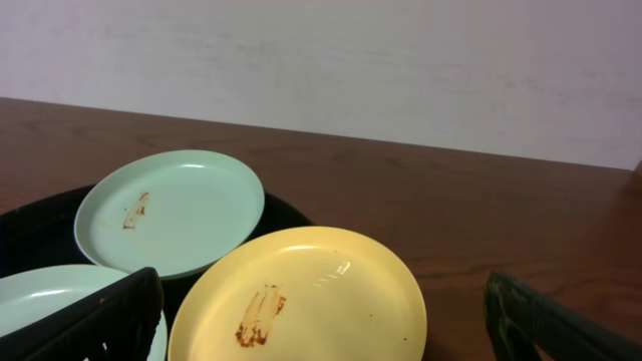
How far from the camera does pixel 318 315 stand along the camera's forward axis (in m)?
0.275

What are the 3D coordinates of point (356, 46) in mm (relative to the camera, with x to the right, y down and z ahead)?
(65, -225, 551)

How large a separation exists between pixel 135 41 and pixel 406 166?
524mm

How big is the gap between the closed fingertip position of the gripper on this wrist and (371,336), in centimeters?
19.2

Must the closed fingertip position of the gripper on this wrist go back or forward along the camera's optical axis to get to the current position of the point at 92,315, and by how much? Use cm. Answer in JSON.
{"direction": "back", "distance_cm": 2.6}

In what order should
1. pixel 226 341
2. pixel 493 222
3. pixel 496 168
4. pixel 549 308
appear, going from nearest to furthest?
1. pixel 549 308
2. pixel 226 341
3. pixel 493 222
4. pixel 496 168

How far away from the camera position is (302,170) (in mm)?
548

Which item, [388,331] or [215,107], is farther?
[215,107]

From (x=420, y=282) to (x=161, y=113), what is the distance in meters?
0.560

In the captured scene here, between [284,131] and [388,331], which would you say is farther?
[284,131]

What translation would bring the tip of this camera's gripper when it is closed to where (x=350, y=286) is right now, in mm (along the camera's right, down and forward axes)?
(30, 63, 203)

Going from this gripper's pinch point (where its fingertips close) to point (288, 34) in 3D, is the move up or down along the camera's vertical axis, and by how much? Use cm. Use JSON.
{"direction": "up", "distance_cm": 27.9}

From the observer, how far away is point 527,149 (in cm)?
62.2

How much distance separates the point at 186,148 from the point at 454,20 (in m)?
0.500

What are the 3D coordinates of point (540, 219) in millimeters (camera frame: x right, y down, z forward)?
(316, 57, 458)

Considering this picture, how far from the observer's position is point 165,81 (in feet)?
1.959

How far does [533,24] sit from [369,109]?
29.0cm

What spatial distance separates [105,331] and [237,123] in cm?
59.7

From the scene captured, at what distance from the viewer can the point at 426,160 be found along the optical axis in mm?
609

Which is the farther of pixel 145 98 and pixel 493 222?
pixel 145 98

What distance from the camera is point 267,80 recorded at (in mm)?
588

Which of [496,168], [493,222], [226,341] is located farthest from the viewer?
[496,168]

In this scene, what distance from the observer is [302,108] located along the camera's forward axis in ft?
2.008

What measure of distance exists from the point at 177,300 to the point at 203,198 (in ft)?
0.484

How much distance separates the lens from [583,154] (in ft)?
2.027

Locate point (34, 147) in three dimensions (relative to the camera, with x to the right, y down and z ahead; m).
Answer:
(-0.470, -0.052, 0.534)

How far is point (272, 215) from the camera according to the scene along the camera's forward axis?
391 millimetres
